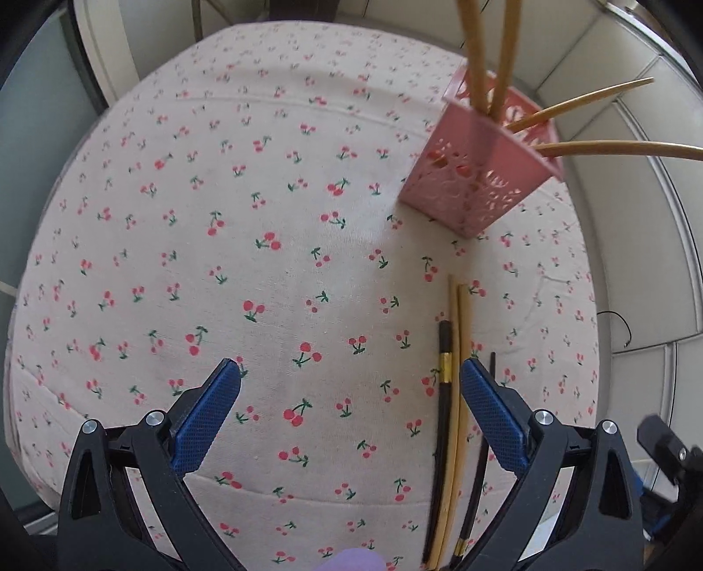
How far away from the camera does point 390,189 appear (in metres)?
0.198

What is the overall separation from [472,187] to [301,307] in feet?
0.429

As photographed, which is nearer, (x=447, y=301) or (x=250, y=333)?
(x=250, y=333)

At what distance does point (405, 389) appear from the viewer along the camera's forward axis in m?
0.160

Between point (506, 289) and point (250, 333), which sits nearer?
point (250, 333)

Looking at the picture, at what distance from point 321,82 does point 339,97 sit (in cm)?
3.0

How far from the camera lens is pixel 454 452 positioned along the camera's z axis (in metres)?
0.149

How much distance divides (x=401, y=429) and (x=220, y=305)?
13.6cm

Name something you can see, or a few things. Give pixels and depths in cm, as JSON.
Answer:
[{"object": "cherry-print tablecloth", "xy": [264, 272], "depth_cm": 16.2}, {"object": "pink perforated holder", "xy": [475, 171], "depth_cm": 13.8}]

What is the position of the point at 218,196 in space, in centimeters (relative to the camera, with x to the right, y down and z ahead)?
(-9.4, -6.4, 16.8)

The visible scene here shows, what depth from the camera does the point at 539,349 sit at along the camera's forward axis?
188 millimetres

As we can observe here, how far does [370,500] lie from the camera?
0.135 meters

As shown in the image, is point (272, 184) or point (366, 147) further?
point (366, 147)

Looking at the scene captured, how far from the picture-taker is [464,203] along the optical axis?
6.59 inches

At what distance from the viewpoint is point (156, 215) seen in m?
0.156

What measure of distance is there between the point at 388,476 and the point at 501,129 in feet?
0.687

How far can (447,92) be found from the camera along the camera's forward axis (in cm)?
10.5

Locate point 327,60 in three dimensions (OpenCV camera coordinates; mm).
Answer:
(-27, -256, 227)
